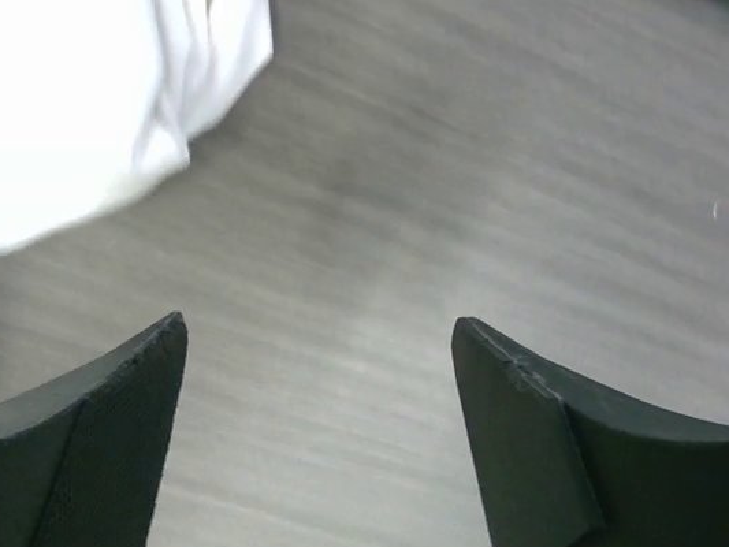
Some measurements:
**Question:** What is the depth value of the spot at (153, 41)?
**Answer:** Looks like 6.6in.

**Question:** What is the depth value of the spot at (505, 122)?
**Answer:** Looks like 8.8in.

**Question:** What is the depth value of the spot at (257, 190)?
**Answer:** Looks like 8.7in.

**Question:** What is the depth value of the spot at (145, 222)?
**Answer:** Looks like 8.6in.

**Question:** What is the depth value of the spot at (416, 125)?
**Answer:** Looks like 8.7in.

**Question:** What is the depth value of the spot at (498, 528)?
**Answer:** Looks like 4.6in.

